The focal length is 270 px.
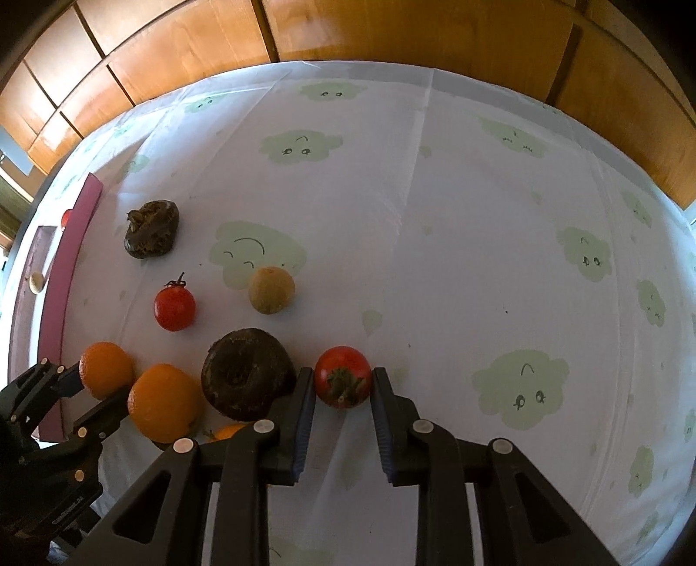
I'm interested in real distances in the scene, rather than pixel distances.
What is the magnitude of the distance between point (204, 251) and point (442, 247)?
148 millimetres

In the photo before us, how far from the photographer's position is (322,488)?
0.357 ft

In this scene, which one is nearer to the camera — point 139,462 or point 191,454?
point 191,454

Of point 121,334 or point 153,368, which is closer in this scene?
point 153,368

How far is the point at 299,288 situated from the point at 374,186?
0.267 ft

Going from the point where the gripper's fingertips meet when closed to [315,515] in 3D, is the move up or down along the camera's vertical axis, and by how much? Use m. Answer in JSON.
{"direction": "down", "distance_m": 0.070}

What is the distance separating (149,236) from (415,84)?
0.916 feet

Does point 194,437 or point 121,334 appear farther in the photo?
point 121,334

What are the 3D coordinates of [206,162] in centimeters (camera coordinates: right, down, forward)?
(-11.6, -12.1, 18.5)

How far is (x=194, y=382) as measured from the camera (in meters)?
0.123

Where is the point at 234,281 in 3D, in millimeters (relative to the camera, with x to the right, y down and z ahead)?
(-63, -13, 148)

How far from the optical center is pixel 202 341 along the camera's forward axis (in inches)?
5.42

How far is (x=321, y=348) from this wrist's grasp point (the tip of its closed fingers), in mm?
19

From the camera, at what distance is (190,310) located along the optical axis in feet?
0.436

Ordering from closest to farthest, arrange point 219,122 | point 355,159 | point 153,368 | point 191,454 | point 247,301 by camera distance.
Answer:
point 191,454
point 153,368
point 247,301
point 355,159
point 219,122

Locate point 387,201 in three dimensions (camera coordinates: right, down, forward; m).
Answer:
(0.028, -0.063, 0.155)

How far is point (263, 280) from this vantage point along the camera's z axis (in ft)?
0.413

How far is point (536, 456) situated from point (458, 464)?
9.3 cm

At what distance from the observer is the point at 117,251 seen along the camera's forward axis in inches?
6.58

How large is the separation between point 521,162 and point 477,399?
0.612 ft

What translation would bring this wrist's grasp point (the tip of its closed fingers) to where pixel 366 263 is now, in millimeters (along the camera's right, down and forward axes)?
(12, -59, 14)

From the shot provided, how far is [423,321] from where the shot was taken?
13.1 cm

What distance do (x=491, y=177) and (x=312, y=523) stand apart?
243 millimetres

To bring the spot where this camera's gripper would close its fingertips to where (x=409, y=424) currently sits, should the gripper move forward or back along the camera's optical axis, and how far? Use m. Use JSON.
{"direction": "back", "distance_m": 0.048}

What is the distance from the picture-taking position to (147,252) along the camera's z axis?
0.147 m

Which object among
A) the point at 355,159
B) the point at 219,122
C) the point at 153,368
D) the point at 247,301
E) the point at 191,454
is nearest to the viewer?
the point at 191,454

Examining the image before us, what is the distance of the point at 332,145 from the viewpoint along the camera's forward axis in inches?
6.88
